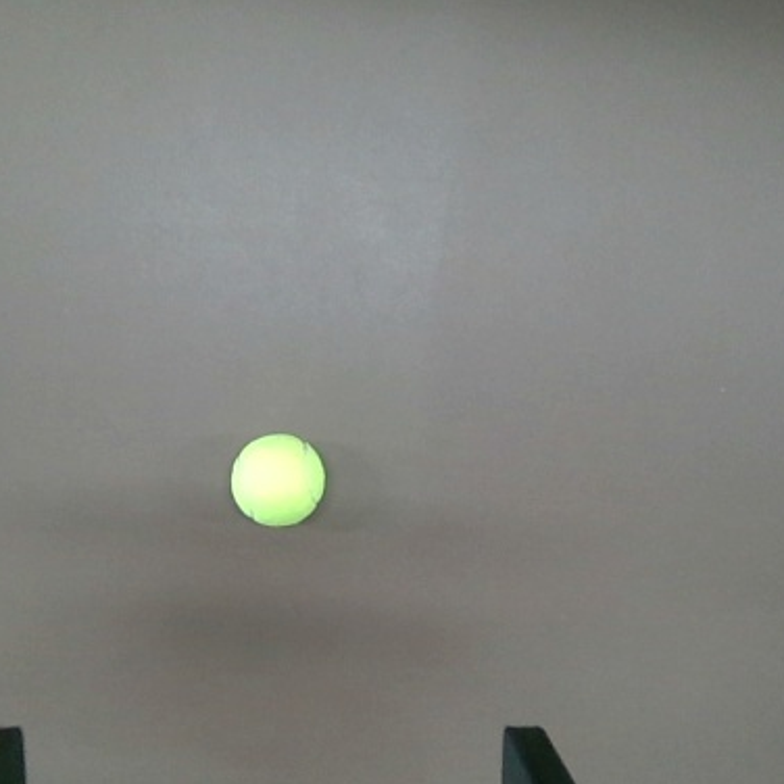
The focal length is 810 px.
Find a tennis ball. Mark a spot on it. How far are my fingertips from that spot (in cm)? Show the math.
Where the fingertips would meet: pixel (266, 740), depth ≈ 16.4 cm
Tennis ball: pixel (276, 472), depth ≈ 54.3 cm
Ahead = object depth - fingertip depth = 54.3 - 16.4 = 37.9 cm
Right of the fingertips ≈ -1.7 cm
Down from the fingertips ≈ -3.7 cm
Distance = √(ahead² + right² + down²) = √(37.9² + (-1.7)² + (-3.7)²) = 38.1 cm
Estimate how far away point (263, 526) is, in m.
0.596
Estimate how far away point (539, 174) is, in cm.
56.6
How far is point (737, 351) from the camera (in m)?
0.582
